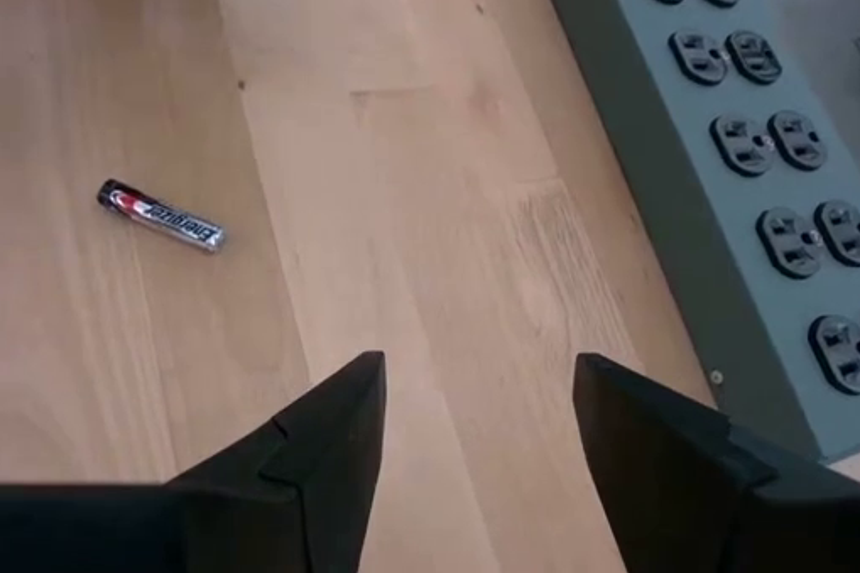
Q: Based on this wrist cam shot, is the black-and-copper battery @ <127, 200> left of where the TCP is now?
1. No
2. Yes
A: 2. Yes
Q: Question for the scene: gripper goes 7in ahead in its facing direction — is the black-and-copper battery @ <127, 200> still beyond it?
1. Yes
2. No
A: 2. No
